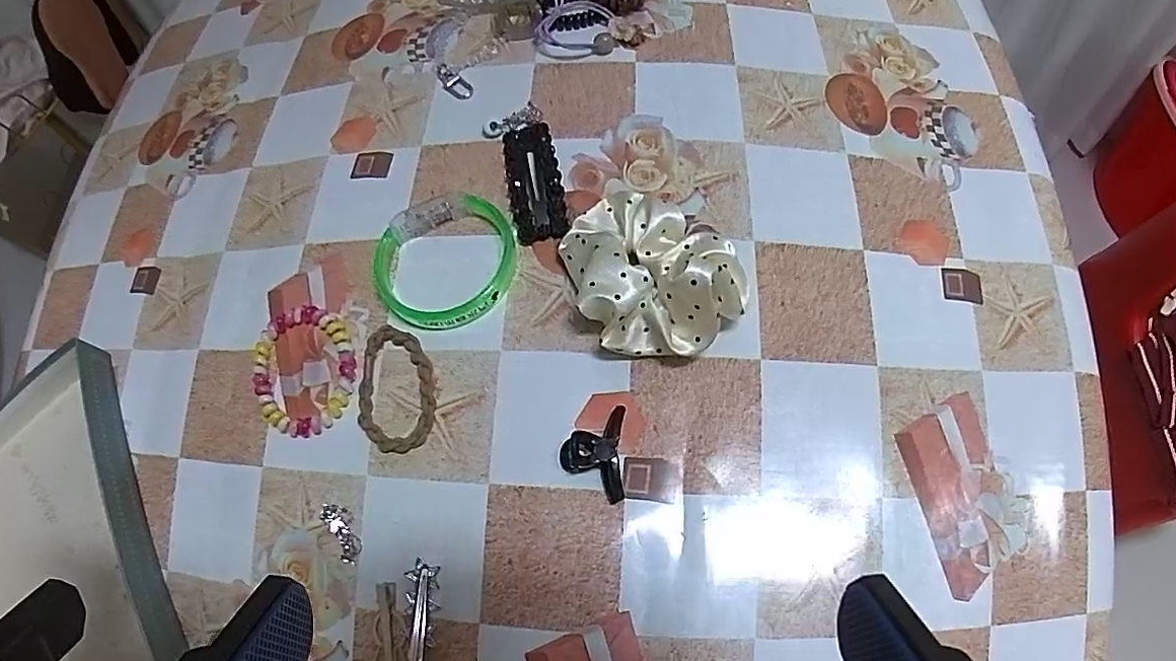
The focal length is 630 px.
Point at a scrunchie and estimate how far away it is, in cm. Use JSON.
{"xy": [659, 287], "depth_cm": 27.0}
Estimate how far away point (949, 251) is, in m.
0.298
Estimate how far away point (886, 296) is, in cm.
29.7
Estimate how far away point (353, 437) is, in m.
0.306
